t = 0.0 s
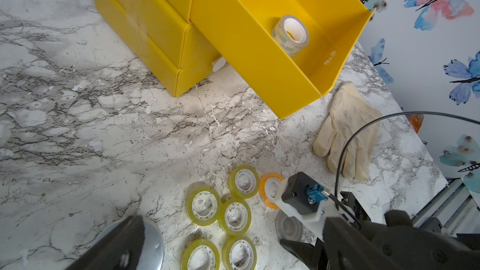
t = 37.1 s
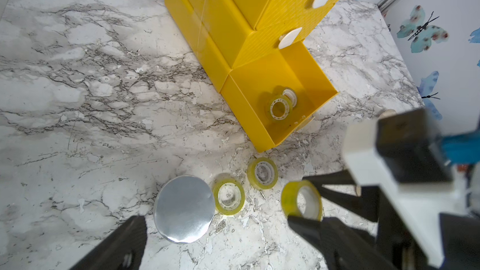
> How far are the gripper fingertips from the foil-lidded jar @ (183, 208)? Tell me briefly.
12.0 cm in a straight line.
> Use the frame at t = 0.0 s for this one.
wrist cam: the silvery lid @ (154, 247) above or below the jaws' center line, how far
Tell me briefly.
Roughly 8.8 cm down.
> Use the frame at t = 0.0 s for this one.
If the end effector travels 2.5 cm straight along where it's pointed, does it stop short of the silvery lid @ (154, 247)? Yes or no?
yes
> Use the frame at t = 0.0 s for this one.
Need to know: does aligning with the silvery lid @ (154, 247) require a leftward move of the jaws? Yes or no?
yes
